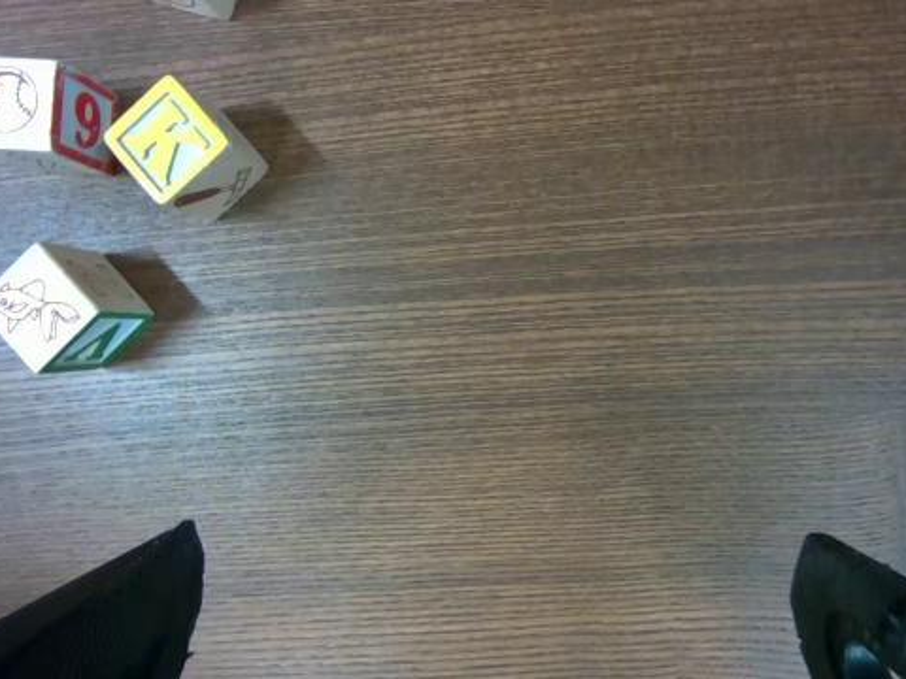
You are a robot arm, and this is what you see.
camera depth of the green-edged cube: 7 inches
